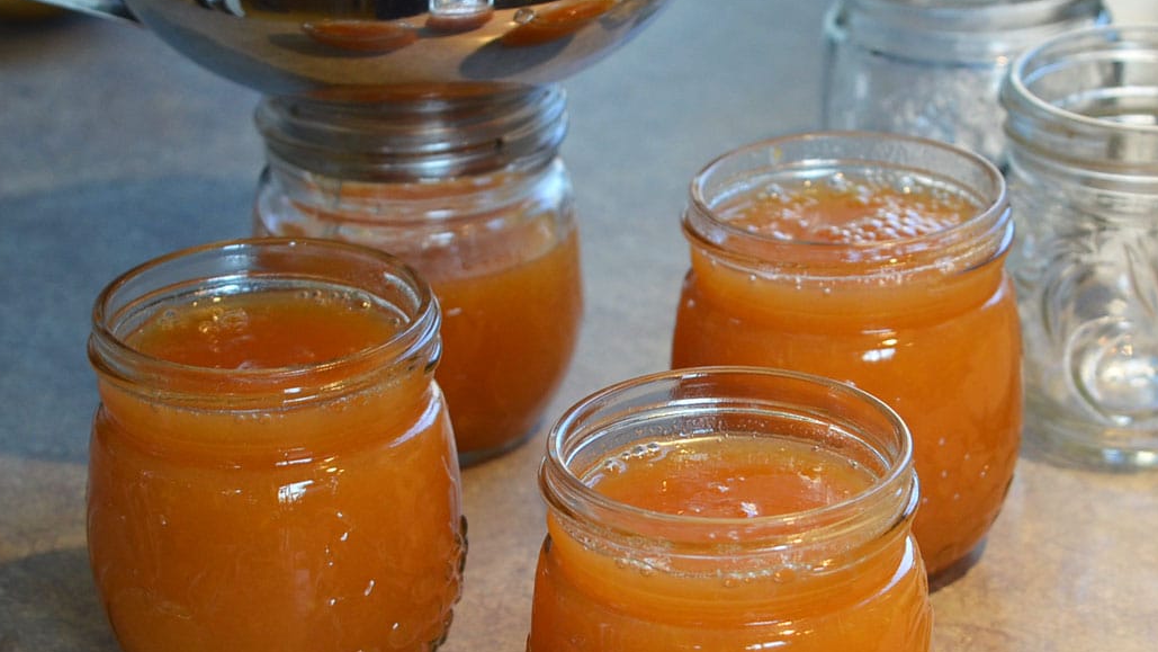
A straight line from the jar rim at pixel x=703, y=418 to the glass jar filled with orange jam at pixel x=728, y=632 would be 5.5 cm long.
The maximum extent of the jar rim at pixel x=703, y=418 is roughly 6.8 cm.
The z-distance from the camera to the jar rim at pixel x=703, y=418 is 53.7 cm.
